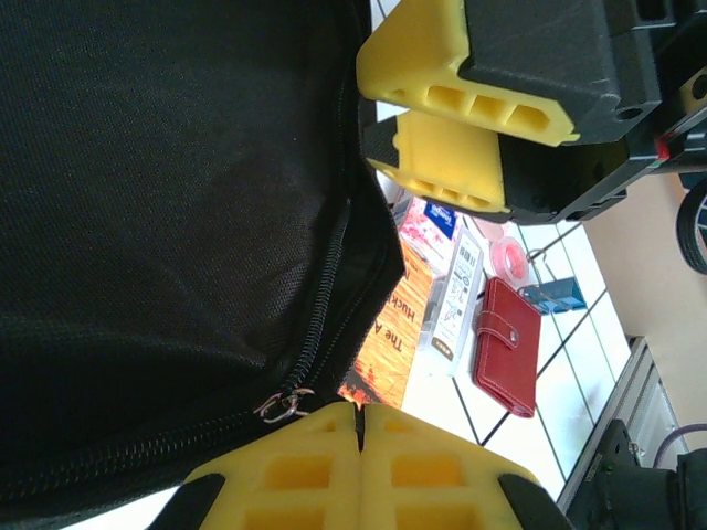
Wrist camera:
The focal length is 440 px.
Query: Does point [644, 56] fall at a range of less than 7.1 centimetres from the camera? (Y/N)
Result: N
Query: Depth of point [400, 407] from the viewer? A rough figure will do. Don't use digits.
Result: twenty-seven centimetres
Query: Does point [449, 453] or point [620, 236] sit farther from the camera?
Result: point [620, 236]
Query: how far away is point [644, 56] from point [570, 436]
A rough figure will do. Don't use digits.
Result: forty-three centimetres
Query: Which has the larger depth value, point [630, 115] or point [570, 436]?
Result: point [570, 436]
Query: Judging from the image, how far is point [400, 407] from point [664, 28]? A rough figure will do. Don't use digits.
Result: twenty-two centimetres
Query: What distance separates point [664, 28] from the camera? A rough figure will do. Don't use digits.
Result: eleven centimetres
